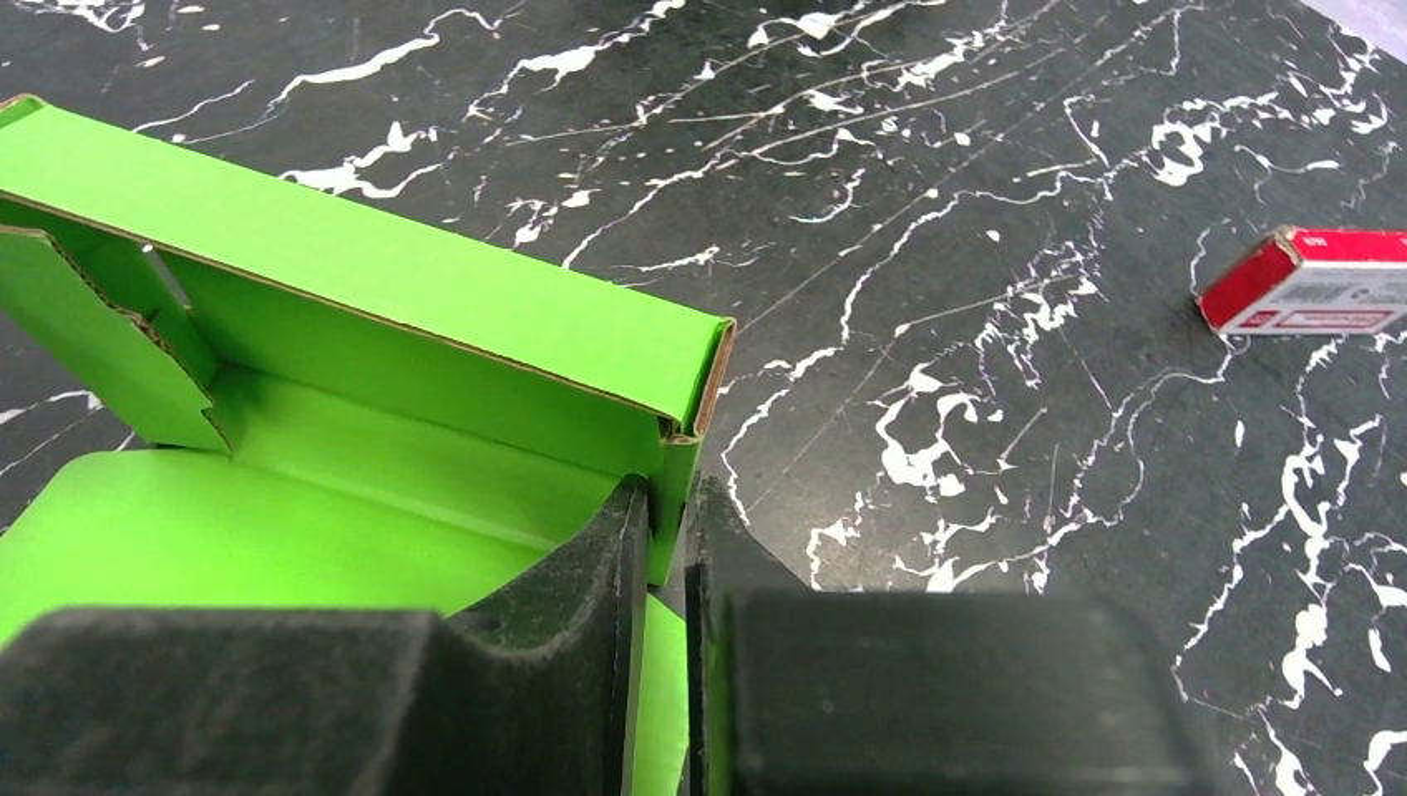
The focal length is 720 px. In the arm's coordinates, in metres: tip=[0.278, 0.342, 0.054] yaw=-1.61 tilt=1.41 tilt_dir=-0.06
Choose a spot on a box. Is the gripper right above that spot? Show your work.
Box: pixel (1316, 282)
Where the gripper would land: (666, 490)
Offset right in the picture ≈ 0.210 m
Offset up in the picture ≈ 0.087 m
Picture right, in the arm's axes = (cos(yaw), sin(yaw)) = (cos(-1.61), sin(-1.61)) = (-0.039, -0.999)
Picture up, in the arm's axes = (-sin(yaw), cos(yaw)) = (0.999, -0.039)
Move = offset right · picture right + offset up · picture up = 0.210 · (-0.039, -0.999) + 0.087 · (0.999, -0.039) = (0.079, -0.213) m
Target = tip + move = (0.278, 0.342) + (0.079, -0.213) = (0.357, 0.129) m
Length of the move = √(0.079² + (-0.213)²) = 0.227 m
Lined up (within 0.02 m)? 0.227 ≥ 0.02, so no
